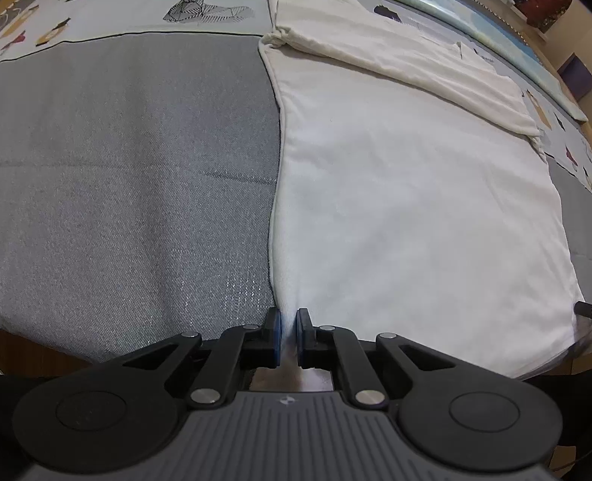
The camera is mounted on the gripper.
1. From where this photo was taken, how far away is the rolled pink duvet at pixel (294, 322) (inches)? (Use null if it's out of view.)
null
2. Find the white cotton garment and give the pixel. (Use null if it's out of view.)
(410, 206)
